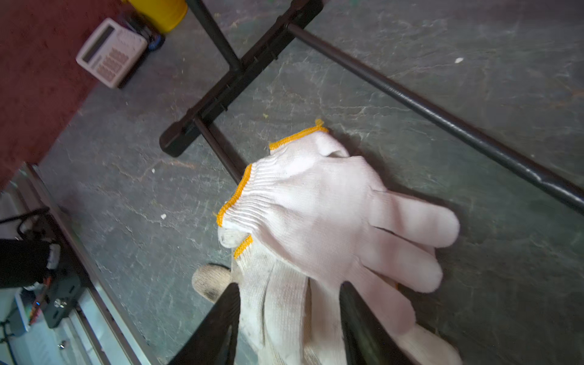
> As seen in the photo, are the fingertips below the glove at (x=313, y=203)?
yes
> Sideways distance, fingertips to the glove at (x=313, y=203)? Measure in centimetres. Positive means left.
-2.0
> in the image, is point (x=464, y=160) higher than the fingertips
yes
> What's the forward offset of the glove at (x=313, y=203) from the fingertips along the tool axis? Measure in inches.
3.4
